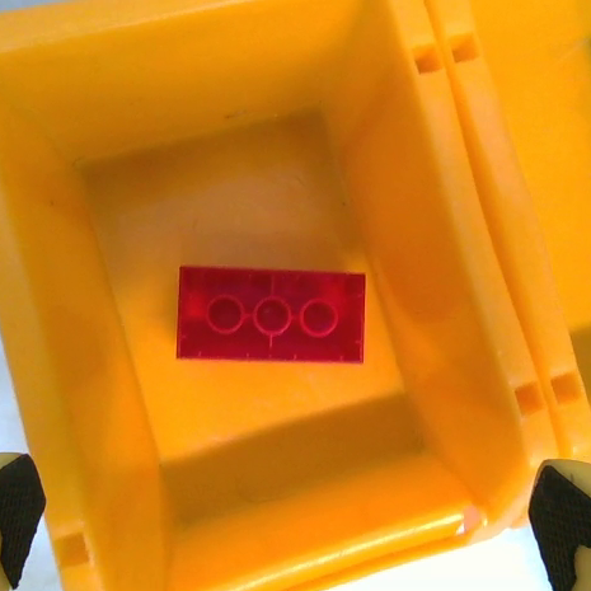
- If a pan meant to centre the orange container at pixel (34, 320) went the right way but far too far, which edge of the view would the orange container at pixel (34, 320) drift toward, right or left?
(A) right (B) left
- A
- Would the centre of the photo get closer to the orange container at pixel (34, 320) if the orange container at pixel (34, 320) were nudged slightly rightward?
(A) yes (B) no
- A
